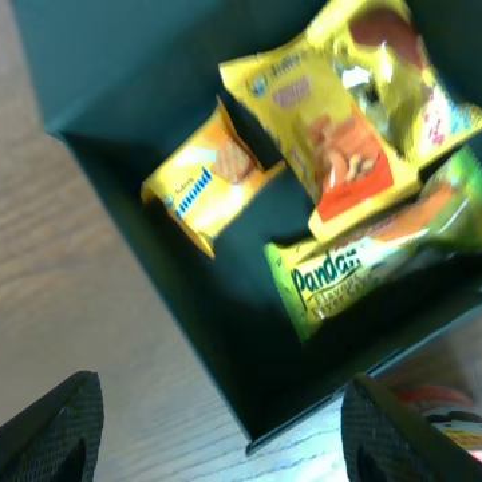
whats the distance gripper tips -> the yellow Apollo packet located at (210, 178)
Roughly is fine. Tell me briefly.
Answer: The distance separating the yellow Apollo packet located at (210, 178) from the fingertips is 0.17 meters.
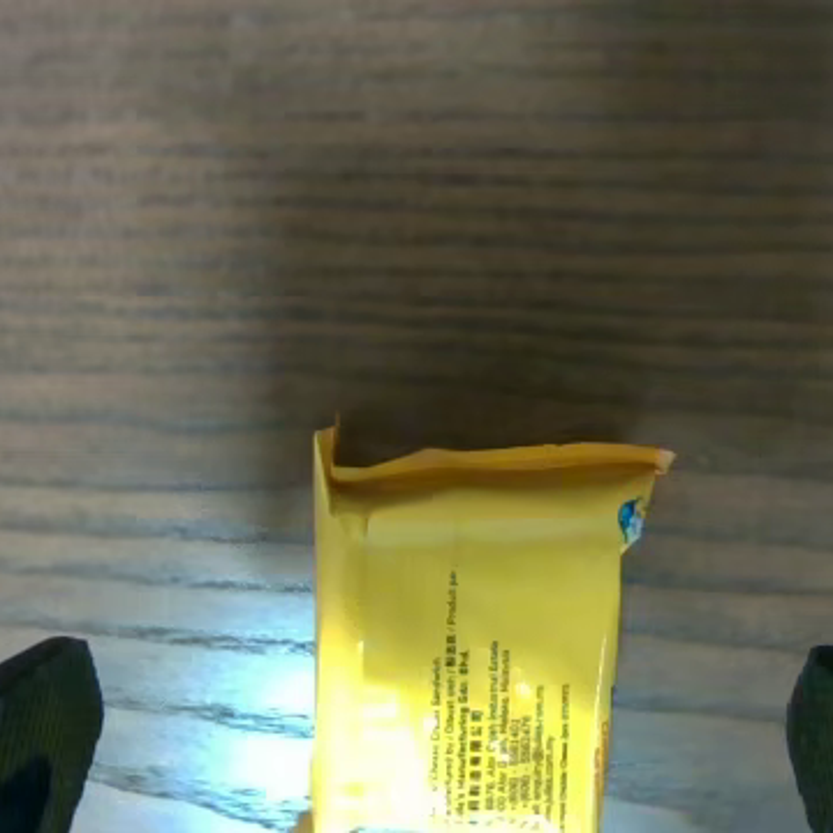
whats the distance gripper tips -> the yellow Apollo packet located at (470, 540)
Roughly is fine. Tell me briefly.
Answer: The distance separating the yellow Apollo packet located at (470, 540) from the fingertips is 0.03 meters.
